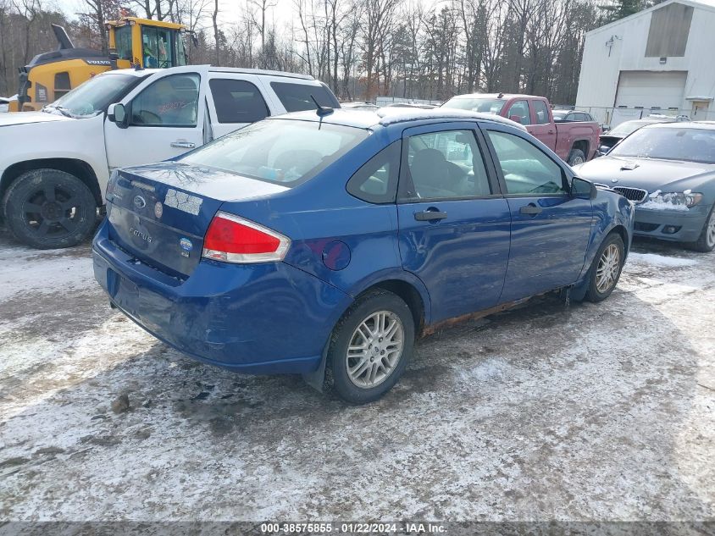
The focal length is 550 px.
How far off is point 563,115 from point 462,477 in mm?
25935

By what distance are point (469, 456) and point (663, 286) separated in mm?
4225

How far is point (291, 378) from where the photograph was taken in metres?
3.63

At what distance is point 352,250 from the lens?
2.98 metres

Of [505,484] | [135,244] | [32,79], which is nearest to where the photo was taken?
[505,484]

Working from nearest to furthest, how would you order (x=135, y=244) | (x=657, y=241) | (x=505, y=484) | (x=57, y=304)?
1. (x=505, y=484)
2. (x=135, y=244)
3. (x=57, y=304)
4. (x=657, y=241)

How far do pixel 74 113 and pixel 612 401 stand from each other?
6.43 metres

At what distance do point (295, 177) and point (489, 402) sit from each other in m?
1.83

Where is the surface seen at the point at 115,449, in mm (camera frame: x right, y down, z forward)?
(-1229, 921, 2804)

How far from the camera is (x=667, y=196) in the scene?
283 inches

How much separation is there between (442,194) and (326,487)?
6.27 ft

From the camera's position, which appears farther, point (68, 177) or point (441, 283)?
point (68, 177)

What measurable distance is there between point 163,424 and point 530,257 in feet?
9.21

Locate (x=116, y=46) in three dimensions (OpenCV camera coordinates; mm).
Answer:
(-6553, -6009, 14997)

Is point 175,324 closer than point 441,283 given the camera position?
Yes

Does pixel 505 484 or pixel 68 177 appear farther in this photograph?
pixel 68 177

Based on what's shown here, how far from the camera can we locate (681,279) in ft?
20.7

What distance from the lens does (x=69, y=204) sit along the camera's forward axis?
6.29m

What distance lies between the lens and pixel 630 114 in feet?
121

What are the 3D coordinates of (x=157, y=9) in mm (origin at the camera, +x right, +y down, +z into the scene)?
(-11538, -14938, 31900)

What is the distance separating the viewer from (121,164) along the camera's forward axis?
6.44 meters

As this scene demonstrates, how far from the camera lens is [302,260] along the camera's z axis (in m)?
2.79

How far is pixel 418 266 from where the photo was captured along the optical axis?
3.33 meters
